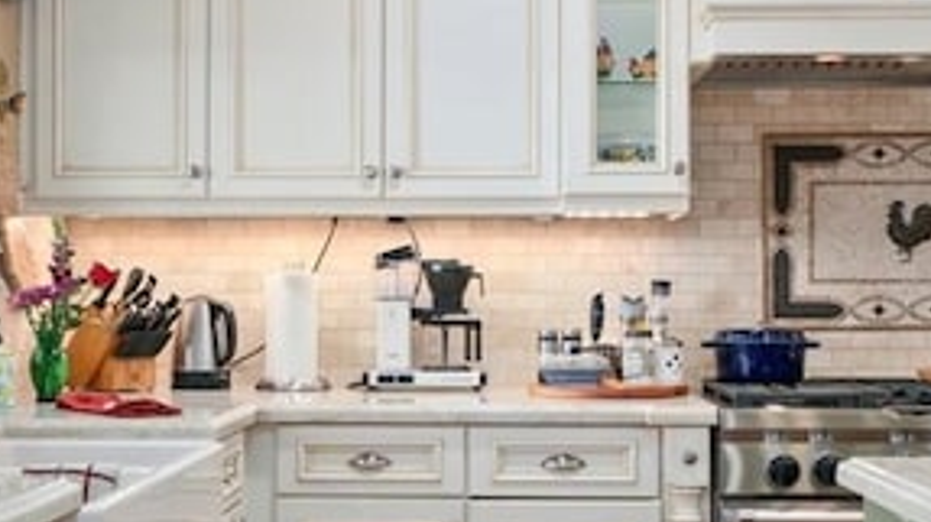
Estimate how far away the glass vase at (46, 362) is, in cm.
314.6
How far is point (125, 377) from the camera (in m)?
3.211
